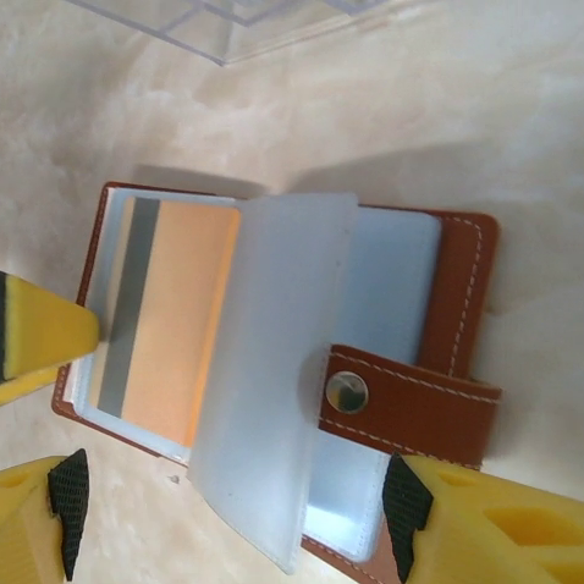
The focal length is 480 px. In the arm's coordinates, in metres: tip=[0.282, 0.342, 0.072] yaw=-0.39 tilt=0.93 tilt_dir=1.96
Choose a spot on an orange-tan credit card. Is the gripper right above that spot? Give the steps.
Orange-tan credit card: at (176, 323)
Where the gripper would land: (310, 461)
Offset right in the picture ≈ -0.067 m
Offset up in the picture ≈ 0.039 m
Picture right, in the arm's axes = (cos(yaw), sin(yaw)) = (cos(-0.39), sin(-0.39)) = (0.925, -0.380)
Picture up, in the arm's axes = (-sin(yaw), cos(yaw)) = (0.380, 0.925)
Move = offset right × picture right + offset up × picture up = -0.067 × (0.925, -0.380) + 0.039 × (0.380, 0.925) = (-0.047, 0.062) m
New position = tip + move = (0.282, 0.342) + (-0.047, 0.062) = (0.235, 0.404) m
Distance to move = √((-0.047)² + 0.062²) = 0.078 m
Lined up (within 0.02 m)? 0.078 ≥ 0.02, so no
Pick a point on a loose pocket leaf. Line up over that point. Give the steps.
Loose pocket leaf: at (274, 403)
Where the gripper would land: (310, 461)
Offset right in the picture ≈ -0.012 m
Offset up in the picture ≈ 0.013 m
Picture right, in the arm's axes = (cos(yaw), sin(yaw)) = (cos(-0.39), sin(-0.39)) = (0.925, -0.380)
Picture up, in the arm's axes = (-sin(yaw), cos(yaw)) = (0.380, 0.925)
Move = offset right × picture right + offset up × picture up = -0.012 × (0.925, -0.380) + 0.013 × (0.380, 0.925) = (-0.006, 0.017) m
New position = tip + move = (0.282, 0.342) + (-0.006, 0.017) = (0.276, 0.359) m
Distance to move = √((-0.006)² + 0.017²) = 0.018 m
Lined up before moving (within 0.02 m)? 0.018 < 0.02, so yes
